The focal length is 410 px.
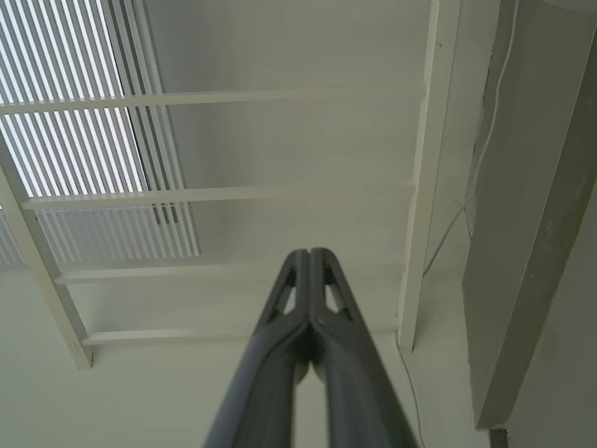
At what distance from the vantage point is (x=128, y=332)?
3.387ft

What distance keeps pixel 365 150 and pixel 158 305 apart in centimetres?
67.4

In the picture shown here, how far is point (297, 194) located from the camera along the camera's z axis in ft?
2.708

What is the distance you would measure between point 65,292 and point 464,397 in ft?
3.351

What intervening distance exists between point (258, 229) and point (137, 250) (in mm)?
317

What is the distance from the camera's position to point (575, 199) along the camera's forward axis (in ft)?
2.228

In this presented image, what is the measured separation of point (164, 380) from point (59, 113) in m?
0.678

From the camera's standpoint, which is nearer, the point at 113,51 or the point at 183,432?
the point at 113,51

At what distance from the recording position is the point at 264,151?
1.025 meters

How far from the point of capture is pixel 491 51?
88.5 centimetres

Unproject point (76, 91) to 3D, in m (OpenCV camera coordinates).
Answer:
(-0.436, -0.261, 0.794)

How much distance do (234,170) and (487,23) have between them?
26.04 inches

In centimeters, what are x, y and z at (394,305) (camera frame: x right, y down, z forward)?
(25.1, 21.2, 105.7)

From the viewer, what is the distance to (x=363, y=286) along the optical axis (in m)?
1.084

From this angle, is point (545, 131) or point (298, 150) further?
point (298, 150)

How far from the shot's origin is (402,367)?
1038 millimetres

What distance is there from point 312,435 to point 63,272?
2.294 ft

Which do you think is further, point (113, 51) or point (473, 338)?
point (473, 338)

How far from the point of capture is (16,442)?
99.5 centimetres

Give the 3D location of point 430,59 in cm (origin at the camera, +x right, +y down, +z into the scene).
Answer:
(23.0, -28.5, 70.4)

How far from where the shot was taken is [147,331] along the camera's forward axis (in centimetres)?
103.4
